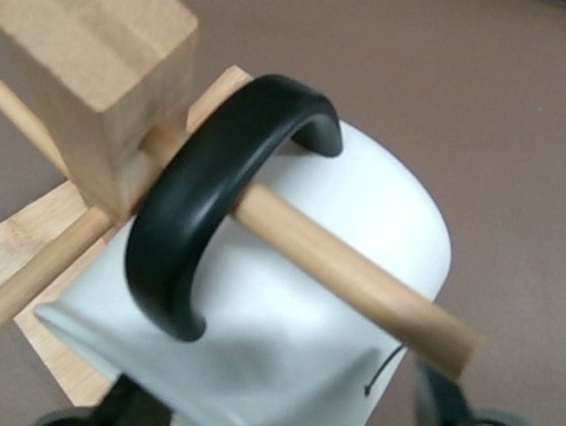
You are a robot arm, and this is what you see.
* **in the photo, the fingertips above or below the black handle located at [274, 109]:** below
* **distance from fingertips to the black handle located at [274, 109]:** 3.4 in
